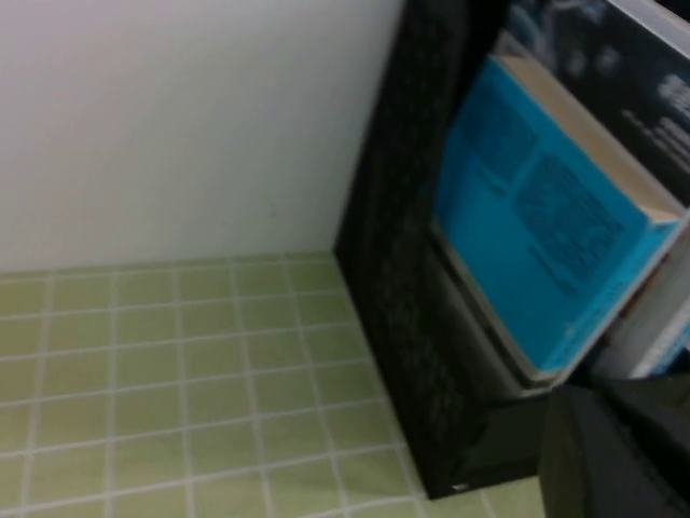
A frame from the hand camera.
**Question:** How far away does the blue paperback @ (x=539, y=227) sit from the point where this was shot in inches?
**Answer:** around 14.6 in

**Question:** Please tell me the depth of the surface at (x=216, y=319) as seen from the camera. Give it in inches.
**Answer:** around 21.8 in

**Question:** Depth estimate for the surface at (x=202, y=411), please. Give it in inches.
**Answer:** around 18.9 in

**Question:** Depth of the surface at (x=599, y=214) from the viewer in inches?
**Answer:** around 13.0 in

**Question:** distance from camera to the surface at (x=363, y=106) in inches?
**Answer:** around 21.3 in

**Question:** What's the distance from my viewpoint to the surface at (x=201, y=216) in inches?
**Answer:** around 22.6 in

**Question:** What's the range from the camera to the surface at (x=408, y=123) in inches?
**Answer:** around 18.7 in

